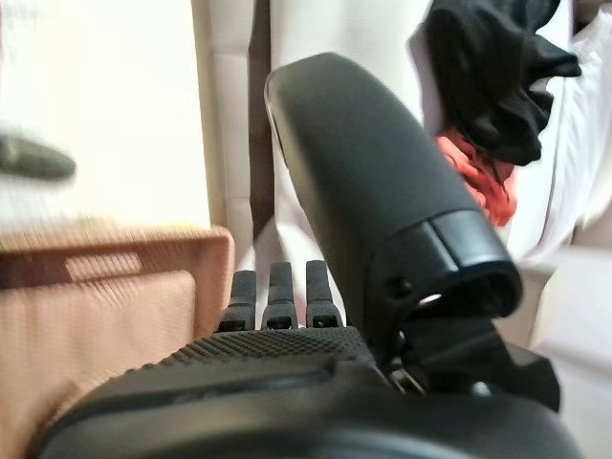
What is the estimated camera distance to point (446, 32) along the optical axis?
0.350 metres

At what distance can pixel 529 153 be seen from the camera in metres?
0.389

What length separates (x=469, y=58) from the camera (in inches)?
14.25

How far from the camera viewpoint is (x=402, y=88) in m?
0.359

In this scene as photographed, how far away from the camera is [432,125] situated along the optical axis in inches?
15.17

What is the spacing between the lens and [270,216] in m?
0.440

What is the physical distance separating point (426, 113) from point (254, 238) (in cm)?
29.5

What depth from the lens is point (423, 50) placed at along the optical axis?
0.354 meters

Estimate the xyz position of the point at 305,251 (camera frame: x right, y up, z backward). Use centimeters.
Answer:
(0.6, -3.7, -41.0)

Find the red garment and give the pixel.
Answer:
[473,177]

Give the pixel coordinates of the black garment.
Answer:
(497, 57)

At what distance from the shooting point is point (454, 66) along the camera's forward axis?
1.193 ft

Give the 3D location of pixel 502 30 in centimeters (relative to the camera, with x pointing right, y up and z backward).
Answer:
(24.7, 24.1, -35.6)
